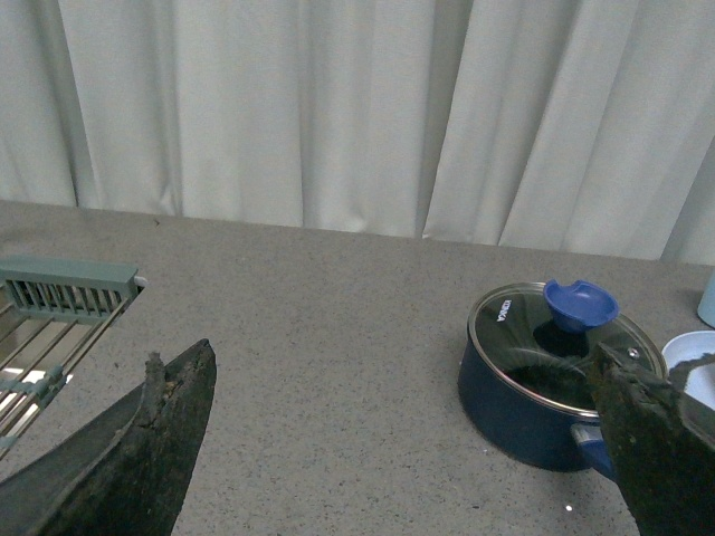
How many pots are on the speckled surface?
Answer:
There is one pot on the surface.
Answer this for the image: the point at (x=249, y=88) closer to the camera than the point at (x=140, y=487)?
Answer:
no
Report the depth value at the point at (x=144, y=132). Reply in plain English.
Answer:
Measured from the camera, the point at (x=144, y=132) is 26.7 inches away.
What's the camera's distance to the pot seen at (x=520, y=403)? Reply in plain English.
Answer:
Along the camera's viewing axis, the pot seen at (x=520, y=403) is 14.2 inches out.
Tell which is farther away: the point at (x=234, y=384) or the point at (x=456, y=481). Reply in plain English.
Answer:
Of the point at (x=234, y=384) and the point at (x=456, y=481), the one farther from the camera is the point at (x=234, y=384).
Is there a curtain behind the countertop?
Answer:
Yes, there is.
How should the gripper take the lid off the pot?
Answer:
Grip the knob on top firmly and lift the lid straight up, keeping it level so the glass doesn't slip.
